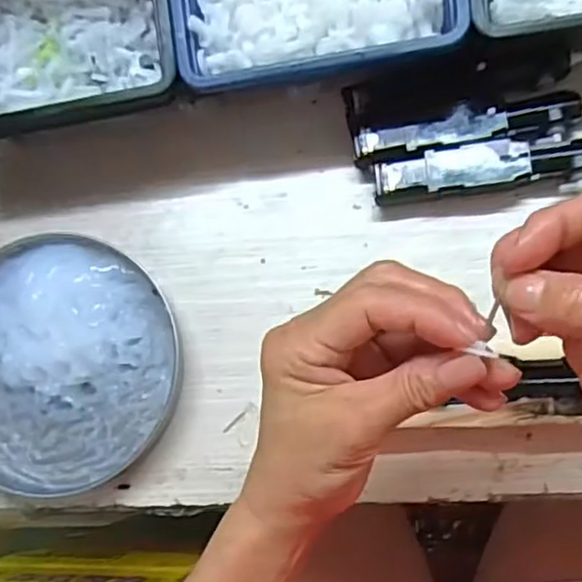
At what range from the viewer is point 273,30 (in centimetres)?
36.2

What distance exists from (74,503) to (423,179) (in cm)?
26.2

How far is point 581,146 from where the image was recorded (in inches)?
14.08

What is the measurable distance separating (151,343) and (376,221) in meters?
0.145

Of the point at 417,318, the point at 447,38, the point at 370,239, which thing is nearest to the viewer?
the point at 417,318

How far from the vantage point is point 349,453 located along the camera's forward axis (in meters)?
0.231

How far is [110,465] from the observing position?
369 millimetres

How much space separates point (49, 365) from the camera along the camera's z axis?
0.370 m

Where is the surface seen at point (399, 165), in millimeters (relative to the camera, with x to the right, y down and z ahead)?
(58, -64, 365)

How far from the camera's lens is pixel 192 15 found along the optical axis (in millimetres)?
362

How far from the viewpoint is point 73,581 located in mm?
654

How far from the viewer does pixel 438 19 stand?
352 mm

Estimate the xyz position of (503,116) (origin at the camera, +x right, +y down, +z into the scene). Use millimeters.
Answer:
(112, -89, 361)

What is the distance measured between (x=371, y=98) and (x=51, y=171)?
19.7 centimetres

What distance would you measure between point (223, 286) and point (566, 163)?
19.6 cm

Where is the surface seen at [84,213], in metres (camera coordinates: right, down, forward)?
(-0.123, -0.043, 0.418)

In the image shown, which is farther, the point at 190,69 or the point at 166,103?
the point at 166,103

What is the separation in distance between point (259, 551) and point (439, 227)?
8.07 inches

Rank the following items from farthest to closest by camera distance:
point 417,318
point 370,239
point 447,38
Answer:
point 370,239 > point 447,38 > point 417,318

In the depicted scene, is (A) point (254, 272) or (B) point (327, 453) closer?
(B) point (327, 453)

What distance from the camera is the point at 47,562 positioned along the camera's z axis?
0.753 metres

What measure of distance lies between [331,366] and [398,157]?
6.59 inches

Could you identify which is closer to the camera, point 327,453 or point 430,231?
point 327,453
